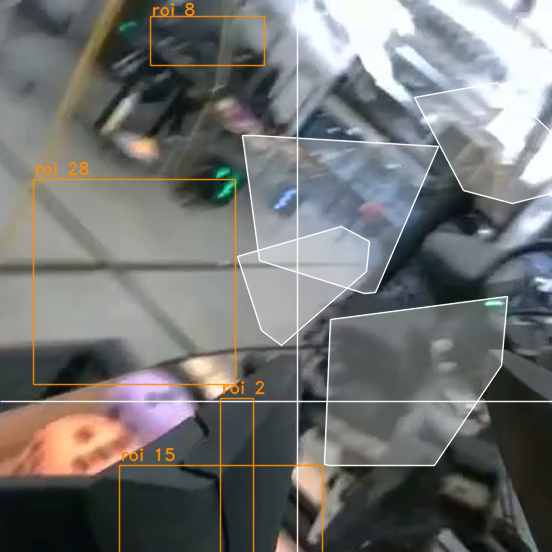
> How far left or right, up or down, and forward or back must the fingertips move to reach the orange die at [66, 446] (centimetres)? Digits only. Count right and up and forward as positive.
-23.6, -20.7, 23.1
